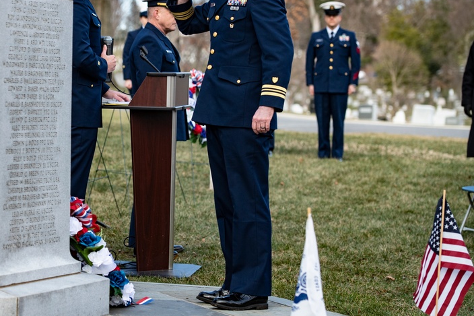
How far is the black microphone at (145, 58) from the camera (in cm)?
709.4
